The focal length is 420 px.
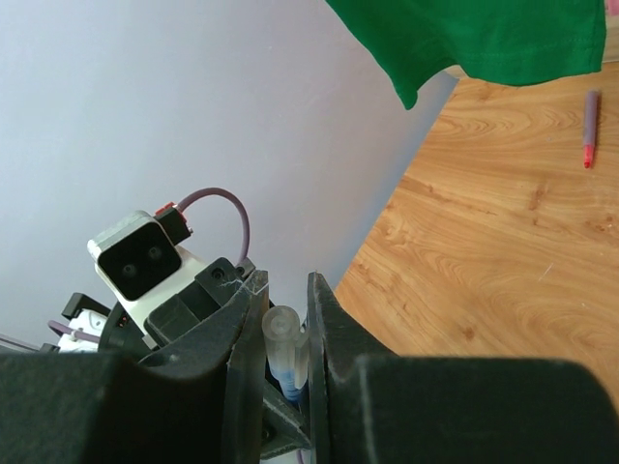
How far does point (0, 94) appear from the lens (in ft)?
2.03

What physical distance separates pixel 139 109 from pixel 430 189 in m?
0.49

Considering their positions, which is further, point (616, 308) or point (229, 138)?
point (229, 138)

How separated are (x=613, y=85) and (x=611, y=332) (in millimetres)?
273

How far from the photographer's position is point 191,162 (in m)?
0.71

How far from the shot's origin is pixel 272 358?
0.14 m

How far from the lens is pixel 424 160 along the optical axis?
0.73m

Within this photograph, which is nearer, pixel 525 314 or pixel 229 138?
pixel 525 314

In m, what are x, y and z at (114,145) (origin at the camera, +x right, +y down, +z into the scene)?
(-0.320, -0.142, 0.678)

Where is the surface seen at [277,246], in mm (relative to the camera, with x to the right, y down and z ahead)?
(-61, 26, 786)

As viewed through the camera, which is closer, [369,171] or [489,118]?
[489,118]

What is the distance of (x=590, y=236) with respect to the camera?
15.17 inches

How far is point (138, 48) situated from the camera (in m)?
0.65

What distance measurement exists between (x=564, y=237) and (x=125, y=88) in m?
0.65

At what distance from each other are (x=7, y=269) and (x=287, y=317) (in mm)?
746

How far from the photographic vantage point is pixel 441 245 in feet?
1.88

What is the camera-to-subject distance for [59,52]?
0.62m

